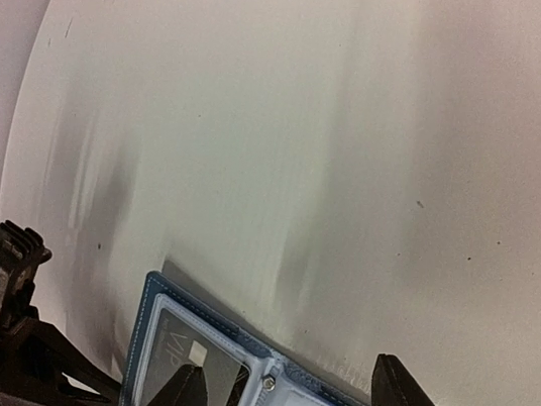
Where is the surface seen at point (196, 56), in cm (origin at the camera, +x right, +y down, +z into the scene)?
(-4.2, -8.2, 17.9)

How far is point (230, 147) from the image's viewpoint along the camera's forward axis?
0.522ft

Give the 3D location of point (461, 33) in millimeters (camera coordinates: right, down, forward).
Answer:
(70, -63, 104)

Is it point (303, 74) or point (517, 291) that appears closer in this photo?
point (517, 291)

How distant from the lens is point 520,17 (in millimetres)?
91

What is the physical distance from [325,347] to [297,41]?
0.130 meters

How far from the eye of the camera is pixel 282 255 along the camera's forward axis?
5.52 inches

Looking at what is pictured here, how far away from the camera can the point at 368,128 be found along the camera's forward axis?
12.3cm

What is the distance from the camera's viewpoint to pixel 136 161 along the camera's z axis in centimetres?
20.1

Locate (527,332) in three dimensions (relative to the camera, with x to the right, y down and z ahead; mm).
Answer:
(84, 43, 86)

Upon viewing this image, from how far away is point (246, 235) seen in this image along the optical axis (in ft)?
0.494

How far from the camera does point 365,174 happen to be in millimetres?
123

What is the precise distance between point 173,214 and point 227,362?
81 millimetres

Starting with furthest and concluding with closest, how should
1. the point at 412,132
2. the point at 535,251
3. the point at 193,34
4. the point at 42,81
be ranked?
1. the point at 42,81
2. the point at 193,34
3. the point at 412,132
4. the point at 535,251

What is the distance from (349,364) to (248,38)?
154 millimetres

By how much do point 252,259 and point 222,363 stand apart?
48mm

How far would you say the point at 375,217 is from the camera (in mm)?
120

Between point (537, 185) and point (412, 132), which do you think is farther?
point (412, 132)

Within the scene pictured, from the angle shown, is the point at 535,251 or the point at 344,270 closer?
the point at 535,251

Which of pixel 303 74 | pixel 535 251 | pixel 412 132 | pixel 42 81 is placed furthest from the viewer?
pixel 42 81

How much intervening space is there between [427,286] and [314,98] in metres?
0.085

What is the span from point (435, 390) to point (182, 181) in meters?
0.150

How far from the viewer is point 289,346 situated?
5.33 inches
